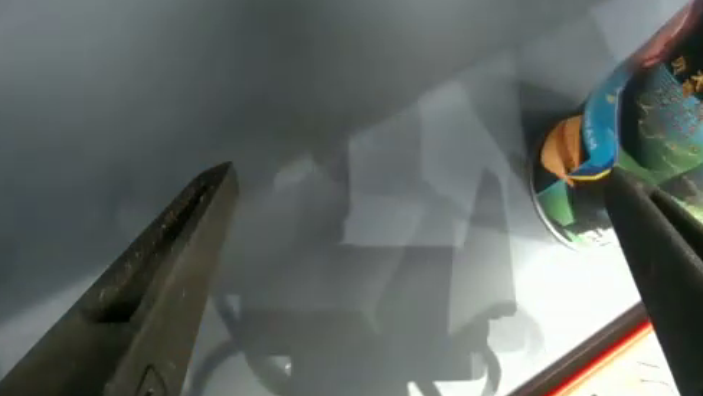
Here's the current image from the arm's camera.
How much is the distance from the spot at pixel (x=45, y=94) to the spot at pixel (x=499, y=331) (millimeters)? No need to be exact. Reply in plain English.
The distance of the spot at pixel (x=45, y=94) from the spot at pixel (x=499, y=331) is about 205 mm.

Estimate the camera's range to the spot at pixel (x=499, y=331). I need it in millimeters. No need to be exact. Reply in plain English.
From the viewpoint of this photo, the spot at pixel (x=499, y=331) is 177 mm away.

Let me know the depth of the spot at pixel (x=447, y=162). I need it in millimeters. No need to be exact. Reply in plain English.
From the lens, the spot at pixel (x=447, y=162) is about 193 mm away.

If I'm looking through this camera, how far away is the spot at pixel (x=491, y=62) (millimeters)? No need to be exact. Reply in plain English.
The estimated depth of the spot at pixel (x=491, y=62) from the camera is 204 mm.

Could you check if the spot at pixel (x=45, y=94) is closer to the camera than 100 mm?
No

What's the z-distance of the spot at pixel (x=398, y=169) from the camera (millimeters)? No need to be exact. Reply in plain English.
Relative to the camera, the spot at pixel (x=398, y=169) sits at a depth of 192 mm.

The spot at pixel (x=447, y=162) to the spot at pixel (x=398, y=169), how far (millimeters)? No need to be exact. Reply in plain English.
In the real scene, the spot at pixel (x=447, y=162) and the spot at pixel (x=398, y=169) are separated by 21 mm, point to point.

